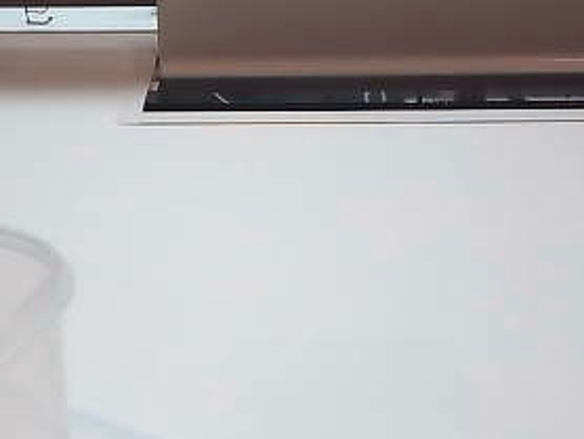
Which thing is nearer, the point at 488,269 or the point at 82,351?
the point at 82,351

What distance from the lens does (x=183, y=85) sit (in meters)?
0.591

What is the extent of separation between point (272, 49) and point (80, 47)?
13.3cm

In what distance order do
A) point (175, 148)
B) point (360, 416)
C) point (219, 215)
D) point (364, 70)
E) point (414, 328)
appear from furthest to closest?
point (364, 70) → point (175, 148) → point (219, 215) → point (414, 328) → point (360, 416)

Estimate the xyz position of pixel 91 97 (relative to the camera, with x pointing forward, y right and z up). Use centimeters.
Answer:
(57.3, -12.1, 7.4)

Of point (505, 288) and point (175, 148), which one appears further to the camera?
point (175, 148)

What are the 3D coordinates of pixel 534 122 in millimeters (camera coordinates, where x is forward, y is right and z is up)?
(540, 132, 53)

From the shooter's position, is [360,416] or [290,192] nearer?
[360,416]

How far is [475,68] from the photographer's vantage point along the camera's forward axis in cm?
61.3

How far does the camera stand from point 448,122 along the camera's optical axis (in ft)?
1.773

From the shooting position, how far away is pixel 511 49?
0.626m

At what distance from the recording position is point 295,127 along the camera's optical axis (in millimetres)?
537

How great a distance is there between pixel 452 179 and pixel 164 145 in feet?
0.504

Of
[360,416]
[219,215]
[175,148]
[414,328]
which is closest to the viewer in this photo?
[360,416]

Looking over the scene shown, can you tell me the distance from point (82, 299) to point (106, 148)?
0.475 ft

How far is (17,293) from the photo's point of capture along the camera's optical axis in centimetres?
36.2

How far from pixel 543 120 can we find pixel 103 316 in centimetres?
28.2

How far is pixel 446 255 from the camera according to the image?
420 mm

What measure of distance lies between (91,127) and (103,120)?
0.011 meters

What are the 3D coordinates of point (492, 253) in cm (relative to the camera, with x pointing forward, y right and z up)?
(42.1, 8.6, -1.5)

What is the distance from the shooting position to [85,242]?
0.430 metres

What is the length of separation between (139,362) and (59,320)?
4.5cm

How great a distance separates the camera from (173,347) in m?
0.362
